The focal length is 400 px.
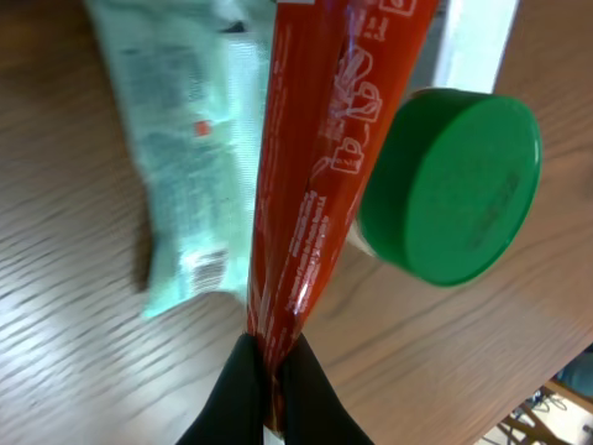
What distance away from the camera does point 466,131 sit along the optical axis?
5.15 inches

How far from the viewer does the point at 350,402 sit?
287 mm

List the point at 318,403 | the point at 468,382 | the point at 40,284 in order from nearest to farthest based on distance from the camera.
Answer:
the point at 318,403 → the point at 40,284 → the point at 468,382

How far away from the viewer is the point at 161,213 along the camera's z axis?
14.3cm

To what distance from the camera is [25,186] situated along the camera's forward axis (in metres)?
0.14

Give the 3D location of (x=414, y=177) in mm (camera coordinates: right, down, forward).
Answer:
(36, -14, 126)

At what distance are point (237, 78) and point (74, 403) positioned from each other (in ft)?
0.53

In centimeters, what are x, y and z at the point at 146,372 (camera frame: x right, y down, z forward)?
(-7.3, 7.3, 19.0)

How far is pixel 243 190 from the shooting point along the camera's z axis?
0.15 m

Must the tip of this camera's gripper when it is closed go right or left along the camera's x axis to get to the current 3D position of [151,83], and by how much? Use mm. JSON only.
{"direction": "left", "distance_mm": 39}

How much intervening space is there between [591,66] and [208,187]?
30.2cm

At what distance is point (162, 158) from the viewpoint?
13.5 centimetres

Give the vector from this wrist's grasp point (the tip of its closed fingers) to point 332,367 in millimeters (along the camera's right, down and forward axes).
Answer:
(31, 60, 168)

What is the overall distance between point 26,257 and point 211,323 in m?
0.09

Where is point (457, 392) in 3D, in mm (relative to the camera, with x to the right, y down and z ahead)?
(142, 150, 366)

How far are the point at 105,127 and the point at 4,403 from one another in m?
0.12

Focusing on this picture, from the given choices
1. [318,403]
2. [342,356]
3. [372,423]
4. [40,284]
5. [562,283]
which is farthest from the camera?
[562,283]

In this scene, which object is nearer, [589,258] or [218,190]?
[218,190]

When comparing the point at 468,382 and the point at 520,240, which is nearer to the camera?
the point at 520,240

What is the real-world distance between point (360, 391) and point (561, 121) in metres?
0.24

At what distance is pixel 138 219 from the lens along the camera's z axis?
16.4cm

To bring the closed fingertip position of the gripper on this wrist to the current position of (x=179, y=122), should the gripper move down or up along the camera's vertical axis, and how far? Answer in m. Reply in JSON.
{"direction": "up", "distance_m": 0.068}

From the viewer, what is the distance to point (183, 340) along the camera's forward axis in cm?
19.5

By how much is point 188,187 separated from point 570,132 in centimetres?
30.3

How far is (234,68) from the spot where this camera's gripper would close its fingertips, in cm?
9.5

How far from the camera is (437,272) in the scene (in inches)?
5.70

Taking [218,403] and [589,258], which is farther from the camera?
[589,258]
